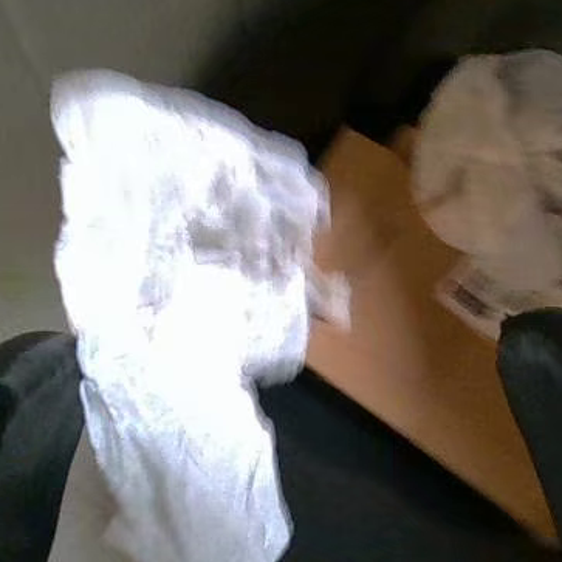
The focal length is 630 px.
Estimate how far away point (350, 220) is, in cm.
34.0
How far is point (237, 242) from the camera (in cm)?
12.4
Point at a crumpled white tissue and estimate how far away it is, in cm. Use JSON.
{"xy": [514, 189], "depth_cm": 28.0}
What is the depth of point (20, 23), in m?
0.212
